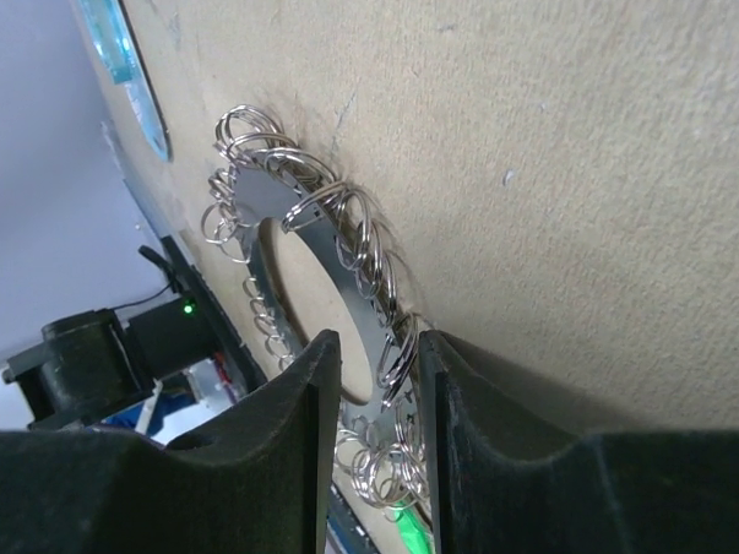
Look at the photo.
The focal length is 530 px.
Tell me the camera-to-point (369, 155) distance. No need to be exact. Point (369, 155) sits 14 centimeters from the camera.
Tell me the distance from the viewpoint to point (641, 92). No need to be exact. In this image, the depth of point (641, 92) is roughly 7 centimeters.
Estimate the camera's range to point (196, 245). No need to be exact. The camera is separated from point (196, 245) by 44 centimeters.
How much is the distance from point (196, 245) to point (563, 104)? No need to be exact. The direct distance between point (196, 245) and point (563, 104) works out to 39 centimeters.
